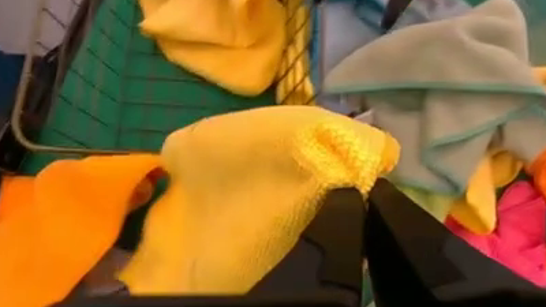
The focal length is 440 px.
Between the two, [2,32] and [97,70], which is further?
[2,32]

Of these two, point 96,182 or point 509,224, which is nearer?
point 96,182

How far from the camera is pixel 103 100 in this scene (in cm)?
47.0

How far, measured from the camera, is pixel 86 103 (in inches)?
18.41

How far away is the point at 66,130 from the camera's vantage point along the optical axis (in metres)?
0.459

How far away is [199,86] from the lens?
0.481 meters

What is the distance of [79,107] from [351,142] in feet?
1.378

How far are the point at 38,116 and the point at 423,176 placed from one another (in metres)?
0.377

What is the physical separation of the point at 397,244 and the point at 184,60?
0.438 metres

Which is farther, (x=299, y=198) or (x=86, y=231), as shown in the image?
(x=86, y=231)

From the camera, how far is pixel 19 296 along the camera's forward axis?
0.314 m

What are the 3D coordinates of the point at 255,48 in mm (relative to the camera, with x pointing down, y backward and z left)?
(-111, -466, 17)

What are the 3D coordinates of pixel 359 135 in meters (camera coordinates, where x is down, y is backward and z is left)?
(-0.005, -0.110, -0.022)

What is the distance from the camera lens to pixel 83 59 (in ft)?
1.569

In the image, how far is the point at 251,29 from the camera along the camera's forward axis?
18.26 inches

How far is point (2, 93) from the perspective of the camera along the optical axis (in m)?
0.578

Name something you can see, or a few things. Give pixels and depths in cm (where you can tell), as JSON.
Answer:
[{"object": "yellow towel", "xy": [261, 194]}, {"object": "square gold wire basket", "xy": [83, 49]}, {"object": "sage-green towel", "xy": [452, 92], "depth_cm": 39.2}]
